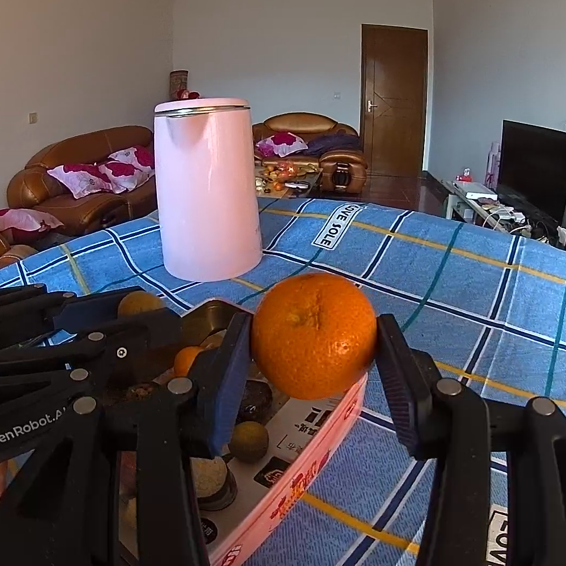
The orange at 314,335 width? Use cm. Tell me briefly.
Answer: I'd put it at 4.2 centimetres.
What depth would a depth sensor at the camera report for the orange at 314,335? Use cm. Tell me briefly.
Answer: Roughly 9.9 centimetres.
